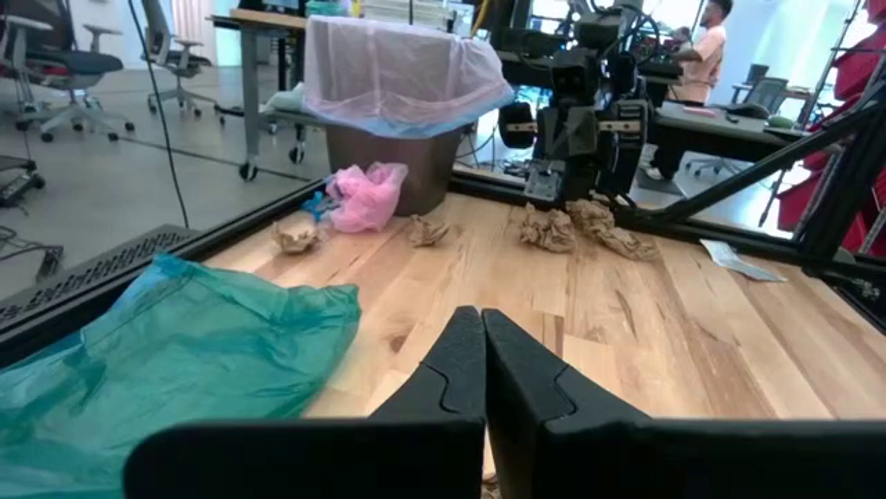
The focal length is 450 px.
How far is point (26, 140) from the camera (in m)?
3.251
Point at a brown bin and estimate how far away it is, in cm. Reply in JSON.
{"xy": [357, 147], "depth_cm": 60.4}
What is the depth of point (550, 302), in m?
0.468
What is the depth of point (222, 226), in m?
0.517
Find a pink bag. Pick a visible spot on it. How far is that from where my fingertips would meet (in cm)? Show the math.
Where the fingertips would meet: pixel (488, 332), depth ≈ 11.0 cm
Pink bag: pixel (362, 189), depth ≈ 57.1 cm
Forward = object depth - fingertip depth = 57.1 - 11.0 = 46.1 cm
Right of the fingertips ≈ -11.8 cm
Down from the fingertips ≈ -10.2 cm
Straight-line distance = sqrt(forward^2 + right^2 + down^2) = sqrt(46.1^2 + (-11.8)^2 + (-10.2)^2) = 48.7 cm
